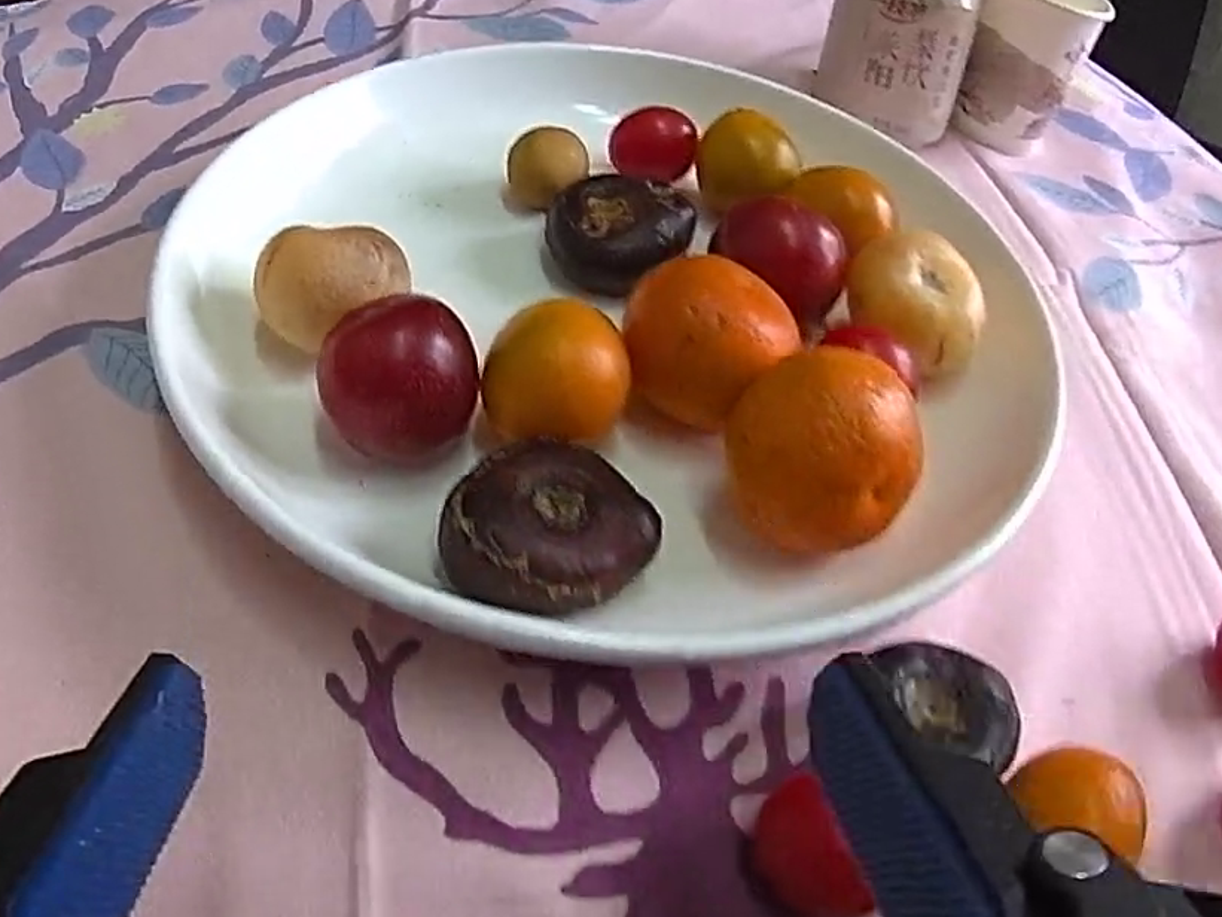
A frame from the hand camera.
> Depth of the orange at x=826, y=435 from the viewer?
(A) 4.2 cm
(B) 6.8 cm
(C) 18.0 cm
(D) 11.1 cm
C
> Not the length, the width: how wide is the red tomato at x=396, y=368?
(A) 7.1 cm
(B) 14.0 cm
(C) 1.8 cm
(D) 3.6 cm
D
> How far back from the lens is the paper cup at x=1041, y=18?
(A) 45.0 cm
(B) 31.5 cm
B
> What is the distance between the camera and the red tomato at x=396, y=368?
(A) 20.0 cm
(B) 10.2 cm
A
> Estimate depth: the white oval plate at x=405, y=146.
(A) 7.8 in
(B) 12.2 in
B
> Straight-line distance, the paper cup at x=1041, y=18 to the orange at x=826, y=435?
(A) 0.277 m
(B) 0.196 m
A
